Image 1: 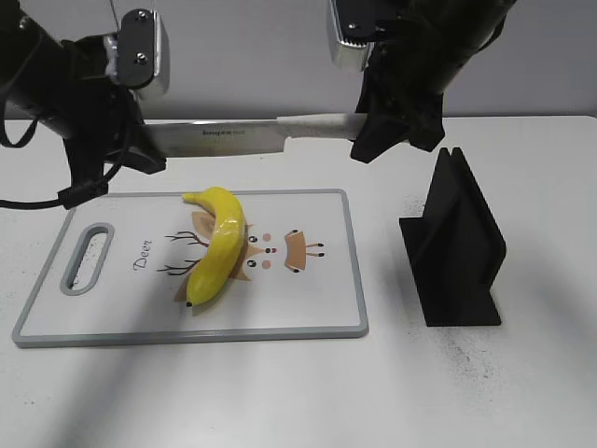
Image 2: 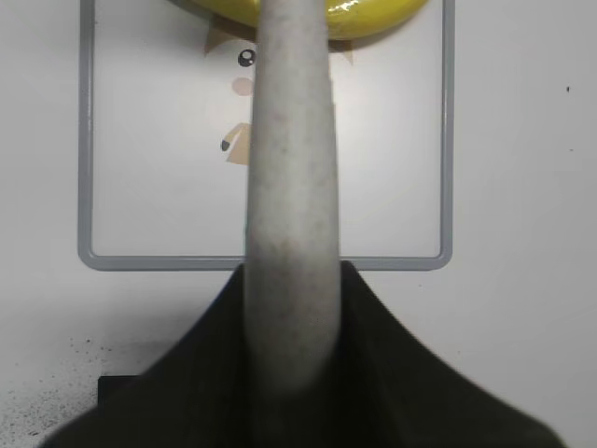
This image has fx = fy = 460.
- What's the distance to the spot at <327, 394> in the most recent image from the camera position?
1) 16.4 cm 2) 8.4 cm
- 2
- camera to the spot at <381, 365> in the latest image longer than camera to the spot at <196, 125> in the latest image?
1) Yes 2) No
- 2
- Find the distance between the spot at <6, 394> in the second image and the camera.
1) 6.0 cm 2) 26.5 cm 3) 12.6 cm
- 2
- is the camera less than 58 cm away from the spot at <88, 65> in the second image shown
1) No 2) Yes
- 2
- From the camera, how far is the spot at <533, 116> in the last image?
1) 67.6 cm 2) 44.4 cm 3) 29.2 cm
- 3
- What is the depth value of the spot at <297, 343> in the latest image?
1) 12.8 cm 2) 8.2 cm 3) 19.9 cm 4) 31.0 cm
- 2
